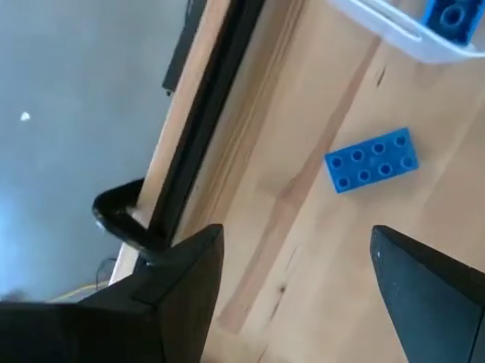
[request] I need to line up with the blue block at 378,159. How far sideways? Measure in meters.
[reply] right 0.068 m
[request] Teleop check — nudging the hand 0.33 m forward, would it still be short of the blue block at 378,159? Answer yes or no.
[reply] no
